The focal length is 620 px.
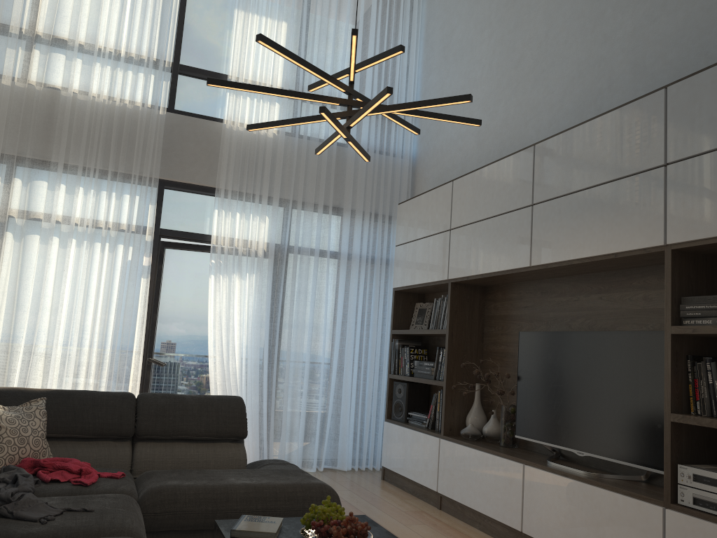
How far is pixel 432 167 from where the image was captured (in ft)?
19.6

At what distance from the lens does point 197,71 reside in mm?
5759

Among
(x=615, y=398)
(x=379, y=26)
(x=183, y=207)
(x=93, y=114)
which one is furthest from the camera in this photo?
(x=379, y=26)

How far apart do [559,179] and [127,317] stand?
351 centimetres

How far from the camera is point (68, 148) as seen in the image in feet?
17.0

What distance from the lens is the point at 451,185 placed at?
4.88 metres

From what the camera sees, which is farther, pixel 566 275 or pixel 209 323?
pixel 209 323

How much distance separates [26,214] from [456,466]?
152 inches

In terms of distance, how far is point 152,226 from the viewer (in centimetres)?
525

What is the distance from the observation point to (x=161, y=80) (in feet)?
17.7

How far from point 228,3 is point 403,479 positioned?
4680 millimetres

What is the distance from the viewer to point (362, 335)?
592cm

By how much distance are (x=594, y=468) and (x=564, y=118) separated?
2.27m

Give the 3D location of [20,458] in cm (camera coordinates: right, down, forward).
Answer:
(-166, 93, 306)

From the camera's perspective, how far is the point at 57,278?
16.1ft

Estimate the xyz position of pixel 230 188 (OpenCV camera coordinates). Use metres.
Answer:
(-1.13, -0.71, 5.50)

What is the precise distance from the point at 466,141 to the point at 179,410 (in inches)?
129

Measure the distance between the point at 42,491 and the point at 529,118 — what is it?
12.7ft

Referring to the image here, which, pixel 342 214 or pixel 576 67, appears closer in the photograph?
pixel 576 67

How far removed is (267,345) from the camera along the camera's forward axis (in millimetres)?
5483

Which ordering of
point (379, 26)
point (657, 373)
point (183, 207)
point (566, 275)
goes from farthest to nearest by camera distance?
point (379, 26) → point (183, 207) → point (566, 275) → point (657, 373)

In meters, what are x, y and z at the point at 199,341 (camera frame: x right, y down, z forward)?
(-1.46, 0.67, 5.71)

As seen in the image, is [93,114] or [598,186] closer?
[598,186]
